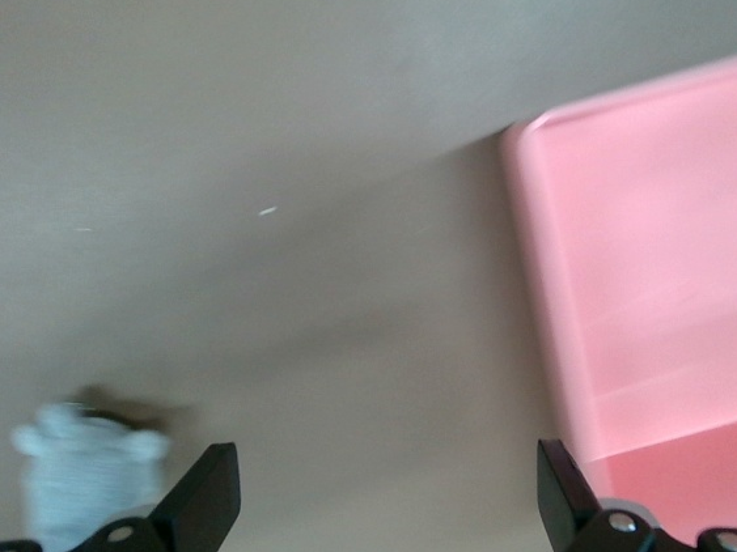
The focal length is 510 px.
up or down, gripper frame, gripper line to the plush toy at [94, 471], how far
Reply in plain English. Relative to where the jaws point in the wrist view, the plush toy at [94, 471] is 0.129 m down.
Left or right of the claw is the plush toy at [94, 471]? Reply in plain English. The plush toy at [94, 471] lies to the gripper's left.
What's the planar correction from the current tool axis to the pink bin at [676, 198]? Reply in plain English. The sideways and vertical offset from the gripper's axis to the pink bin at [676, 198] is 0.205 m to the right and 0.084 m up.
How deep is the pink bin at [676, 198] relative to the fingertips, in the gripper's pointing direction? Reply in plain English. The forward distance from the fingertips along the gripper's axis to the pink bin at [676, 198] is 0.226 m.
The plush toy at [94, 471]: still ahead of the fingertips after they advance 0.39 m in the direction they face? No.
